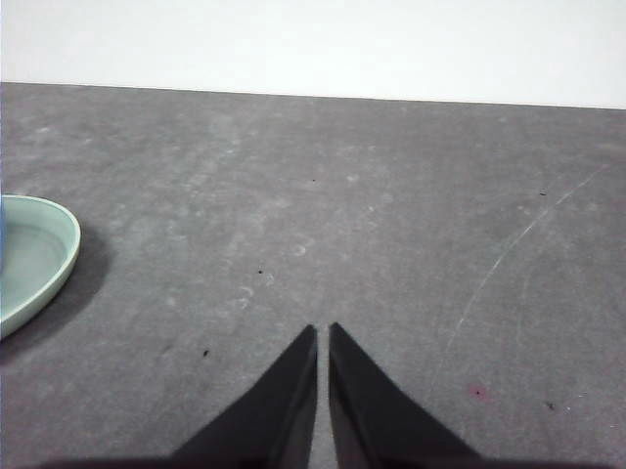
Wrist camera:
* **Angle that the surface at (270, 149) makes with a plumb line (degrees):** 90
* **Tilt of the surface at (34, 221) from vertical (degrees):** 25
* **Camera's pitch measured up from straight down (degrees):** 56
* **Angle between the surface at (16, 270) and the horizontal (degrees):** 11
